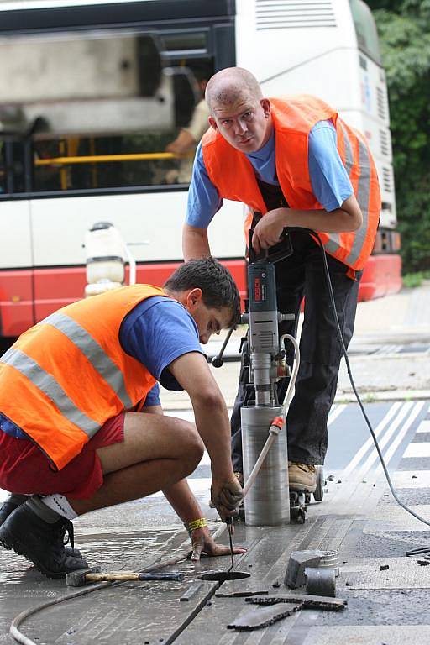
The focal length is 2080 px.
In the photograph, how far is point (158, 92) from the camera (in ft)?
64.4

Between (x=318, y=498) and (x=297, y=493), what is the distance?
553mm

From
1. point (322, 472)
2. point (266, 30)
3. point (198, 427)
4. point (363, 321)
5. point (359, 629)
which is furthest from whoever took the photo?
point (363, 321)

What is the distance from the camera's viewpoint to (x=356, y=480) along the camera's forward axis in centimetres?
996

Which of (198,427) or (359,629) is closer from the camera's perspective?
(359,629)

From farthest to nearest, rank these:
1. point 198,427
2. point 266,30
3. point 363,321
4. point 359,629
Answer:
point 363,321, point 266,30, point 198,427, point 359,629

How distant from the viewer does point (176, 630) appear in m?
5.57

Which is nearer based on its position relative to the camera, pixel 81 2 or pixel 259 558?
pixel 259 558

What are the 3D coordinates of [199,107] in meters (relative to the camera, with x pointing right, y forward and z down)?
(-0.15, 19.54, -2.02)

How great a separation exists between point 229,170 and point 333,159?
67 centimetres

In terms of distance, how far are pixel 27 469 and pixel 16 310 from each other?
41.5 feet

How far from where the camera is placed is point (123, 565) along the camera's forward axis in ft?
23.6

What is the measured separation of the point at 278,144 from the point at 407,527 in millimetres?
1527

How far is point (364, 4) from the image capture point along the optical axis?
2177 centimetres

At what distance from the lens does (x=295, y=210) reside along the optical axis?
26.3ft

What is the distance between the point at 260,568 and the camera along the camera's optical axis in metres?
6.86

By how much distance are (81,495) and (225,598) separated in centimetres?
95

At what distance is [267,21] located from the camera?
19.3 m

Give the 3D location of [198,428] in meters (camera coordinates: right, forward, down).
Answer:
(-0.05, 6.54, 0.33)

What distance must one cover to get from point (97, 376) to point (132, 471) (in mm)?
375

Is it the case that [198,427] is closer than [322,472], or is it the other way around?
[198,427]

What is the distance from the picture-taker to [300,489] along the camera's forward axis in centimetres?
860

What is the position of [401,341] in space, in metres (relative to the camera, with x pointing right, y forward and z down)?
(2.12, 23.80, 0.22)
